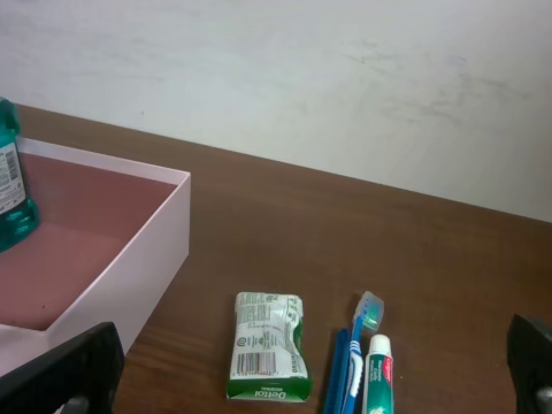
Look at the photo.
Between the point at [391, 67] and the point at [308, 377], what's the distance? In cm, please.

45.2 cm

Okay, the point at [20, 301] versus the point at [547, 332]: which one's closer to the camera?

the point at [547, 332]

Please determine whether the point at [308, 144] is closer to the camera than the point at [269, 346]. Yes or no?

no

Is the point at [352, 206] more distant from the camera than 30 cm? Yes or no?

yes

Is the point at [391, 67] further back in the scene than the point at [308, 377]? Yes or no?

yes

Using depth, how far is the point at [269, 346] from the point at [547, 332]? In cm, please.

20.7 cm

